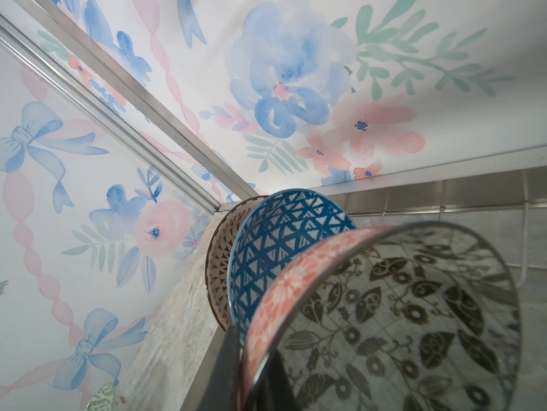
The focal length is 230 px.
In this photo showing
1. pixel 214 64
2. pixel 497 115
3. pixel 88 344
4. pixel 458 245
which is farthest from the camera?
pixel 88 344

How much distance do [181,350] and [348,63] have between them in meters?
0.416

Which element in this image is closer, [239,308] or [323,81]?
[239,308]

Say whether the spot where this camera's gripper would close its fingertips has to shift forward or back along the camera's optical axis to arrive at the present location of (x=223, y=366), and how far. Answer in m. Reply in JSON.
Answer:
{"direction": "back", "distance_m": 0.028}

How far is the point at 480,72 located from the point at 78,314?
67.5 cm

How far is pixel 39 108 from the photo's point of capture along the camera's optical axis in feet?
1.344

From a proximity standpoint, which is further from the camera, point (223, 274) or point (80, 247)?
point (80, 247)

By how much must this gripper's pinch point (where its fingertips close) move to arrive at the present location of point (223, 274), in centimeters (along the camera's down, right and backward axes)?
(-0.4, -2.6, -6.9)

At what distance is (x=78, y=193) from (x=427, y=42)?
0.594 meters

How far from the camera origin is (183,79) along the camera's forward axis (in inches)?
12.84

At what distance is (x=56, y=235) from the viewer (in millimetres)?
413

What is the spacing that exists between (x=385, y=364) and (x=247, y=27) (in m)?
0.281

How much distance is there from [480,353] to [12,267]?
61.8cm

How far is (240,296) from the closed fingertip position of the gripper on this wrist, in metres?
0.041

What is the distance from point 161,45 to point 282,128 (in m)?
0.193

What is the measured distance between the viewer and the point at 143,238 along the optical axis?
20.60 inches

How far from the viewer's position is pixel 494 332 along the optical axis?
101 mm

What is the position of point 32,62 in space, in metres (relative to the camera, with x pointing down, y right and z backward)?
(-0.262, -0.468, -0.397)

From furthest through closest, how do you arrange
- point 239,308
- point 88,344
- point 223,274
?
point 88,344 > point 223,274 > point 239,308

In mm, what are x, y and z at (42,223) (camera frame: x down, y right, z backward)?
(32, -449, -400)

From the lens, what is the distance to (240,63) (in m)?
0.271

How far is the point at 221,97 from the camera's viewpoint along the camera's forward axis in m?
0.324

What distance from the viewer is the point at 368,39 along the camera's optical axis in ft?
0.676

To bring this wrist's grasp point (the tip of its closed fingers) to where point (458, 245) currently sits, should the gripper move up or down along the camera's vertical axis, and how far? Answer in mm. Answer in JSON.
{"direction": "up", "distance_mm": 37}

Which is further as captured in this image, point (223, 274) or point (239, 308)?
point (223, 274)

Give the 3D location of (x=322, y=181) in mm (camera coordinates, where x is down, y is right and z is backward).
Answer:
(-36, 74, -370)

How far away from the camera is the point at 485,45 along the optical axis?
18.3 centimetres
